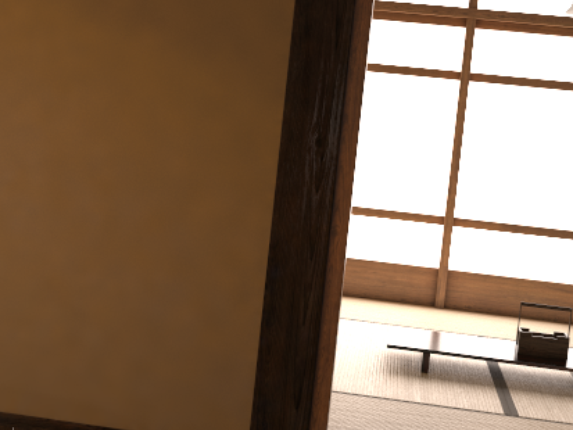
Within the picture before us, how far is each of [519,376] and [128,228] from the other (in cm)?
277

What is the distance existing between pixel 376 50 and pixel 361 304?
494 centimetres

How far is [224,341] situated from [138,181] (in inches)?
26.1

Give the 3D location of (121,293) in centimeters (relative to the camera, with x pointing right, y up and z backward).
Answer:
(-61, -29, -451)

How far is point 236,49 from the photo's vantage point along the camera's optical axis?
173 inches

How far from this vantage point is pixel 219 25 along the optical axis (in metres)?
4.40

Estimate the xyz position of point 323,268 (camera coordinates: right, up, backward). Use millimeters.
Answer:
(132, -190, -4420)

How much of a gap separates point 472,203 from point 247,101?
8548 mm

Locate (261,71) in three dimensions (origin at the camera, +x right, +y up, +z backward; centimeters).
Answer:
(-9, 52, -440)

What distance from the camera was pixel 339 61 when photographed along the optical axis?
14.3 ft

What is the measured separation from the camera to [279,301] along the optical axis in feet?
14.6

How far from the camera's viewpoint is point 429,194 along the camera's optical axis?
12.7 m

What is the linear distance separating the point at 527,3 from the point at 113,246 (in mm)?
9024

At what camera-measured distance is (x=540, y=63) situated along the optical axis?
499 inches

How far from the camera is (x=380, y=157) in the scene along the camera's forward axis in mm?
12723

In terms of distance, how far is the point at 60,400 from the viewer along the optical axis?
456cm

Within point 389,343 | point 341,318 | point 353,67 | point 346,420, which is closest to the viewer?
point 353,67

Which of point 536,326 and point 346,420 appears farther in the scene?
point 536,326

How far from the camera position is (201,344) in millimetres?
4492

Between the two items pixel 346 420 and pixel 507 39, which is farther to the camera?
pixel 507 39

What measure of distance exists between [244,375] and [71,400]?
0.66 metres

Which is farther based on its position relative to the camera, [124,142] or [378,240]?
[378,240]

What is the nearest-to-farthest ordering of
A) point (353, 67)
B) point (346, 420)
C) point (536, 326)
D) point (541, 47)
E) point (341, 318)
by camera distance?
point (353, 67) < point (346, 420) < point (341, 318) < point (536, 326) < point (541, 47)
